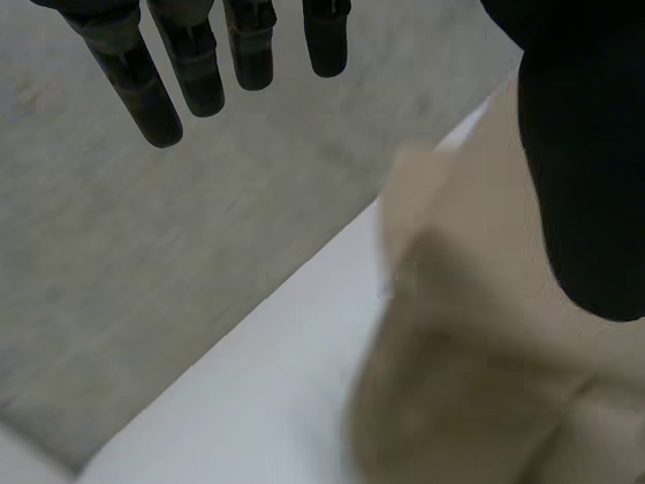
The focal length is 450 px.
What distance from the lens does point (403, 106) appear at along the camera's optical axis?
0.76m

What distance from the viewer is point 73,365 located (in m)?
0.64

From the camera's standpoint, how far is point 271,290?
0.72 metres

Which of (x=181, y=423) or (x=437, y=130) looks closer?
(x=181, y=423)

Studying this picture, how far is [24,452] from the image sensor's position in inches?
23.92

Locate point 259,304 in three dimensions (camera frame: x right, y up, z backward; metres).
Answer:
(-0.097, -0.098, -0.710)

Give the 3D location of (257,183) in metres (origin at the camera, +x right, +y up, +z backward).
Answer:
(-0.098, 0.089, -0.695)

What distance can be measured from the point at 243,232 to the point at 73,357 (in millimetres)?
293

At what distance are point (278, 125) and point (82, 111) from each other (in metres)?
0.26

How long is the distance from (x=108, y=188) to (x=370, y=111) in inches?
16.23

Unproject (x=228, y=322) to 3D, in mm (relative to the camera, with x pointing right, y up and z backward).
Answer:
(-144, -124, -702)

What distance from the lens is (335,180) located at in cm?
73.7

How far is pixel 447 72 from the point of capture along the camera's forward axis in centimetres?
78.2

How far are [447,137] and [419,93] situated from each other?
3.52 inches

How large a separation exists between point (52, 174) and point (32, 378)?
0.912 ft

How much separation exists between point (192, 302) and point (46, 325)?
0.19 m

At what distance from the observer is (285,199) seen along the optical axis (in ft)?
2.34

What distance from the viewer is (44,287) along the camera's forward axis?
2.021 feet

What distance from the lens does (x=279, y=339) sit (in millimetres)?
577
